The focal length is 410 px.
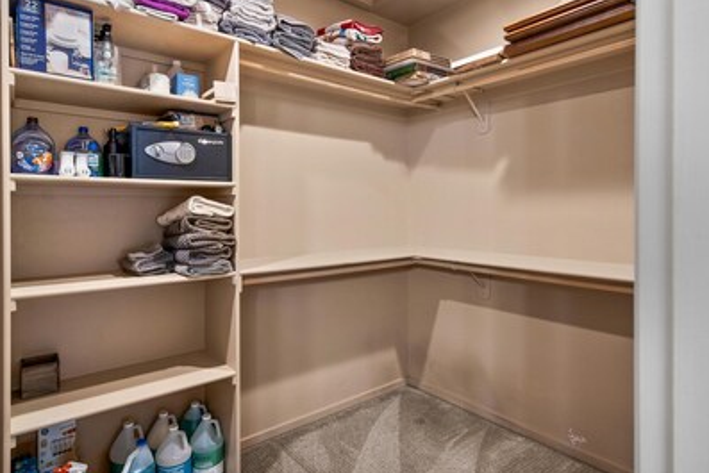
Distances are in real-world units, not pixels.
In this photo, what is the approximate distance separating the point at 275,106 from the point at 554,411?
208 cm

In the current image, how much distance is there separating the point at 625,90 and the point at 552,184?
1.65 feet

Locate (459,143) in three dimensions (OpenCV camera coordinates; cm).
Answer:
(61, -57, 248)

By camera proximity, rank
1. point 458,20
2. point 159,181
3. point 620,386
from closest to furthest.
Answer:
point 159,181
point 620,386
point 458,20

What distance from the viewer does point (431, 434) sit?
2.27m

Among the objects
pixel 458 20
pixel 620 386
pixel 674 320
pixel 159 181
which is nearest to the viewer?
pixel 674 320

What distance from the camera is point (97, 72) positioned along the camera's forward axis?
134 cm

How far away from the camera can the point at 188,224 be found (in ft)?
5.08

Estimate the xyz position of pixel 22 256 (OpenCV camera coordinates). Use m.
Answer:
(-1.22, 0.07, 1.43)

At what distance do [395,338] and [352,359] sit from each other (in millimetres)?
377

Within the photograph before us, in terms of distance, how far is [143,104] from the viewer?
153 cm

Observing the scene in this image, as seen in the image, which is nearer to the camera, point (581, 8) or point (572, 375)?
point (581, 8)

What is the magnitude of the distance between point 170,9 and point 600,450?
263 cm

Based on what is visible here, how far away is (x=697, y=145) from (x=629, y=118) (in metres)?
1.81

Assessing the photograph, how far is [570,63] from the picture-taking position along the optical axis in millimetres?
1794

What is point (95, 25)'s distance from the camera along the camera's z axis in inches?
53.5

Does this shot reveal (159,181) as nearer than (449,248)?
Yes

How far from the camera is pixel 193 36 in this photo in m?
1.53

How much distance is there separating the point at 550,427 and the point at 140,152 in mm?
2271

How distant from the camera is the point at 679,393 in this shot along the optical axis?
1.25 feet

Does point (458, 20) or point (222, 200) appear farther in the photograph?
point (458, 20)

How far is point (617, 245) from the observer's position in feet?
6.40

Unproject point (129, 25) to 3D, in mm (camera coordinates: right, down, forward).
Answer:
(-844, -789, 1423)
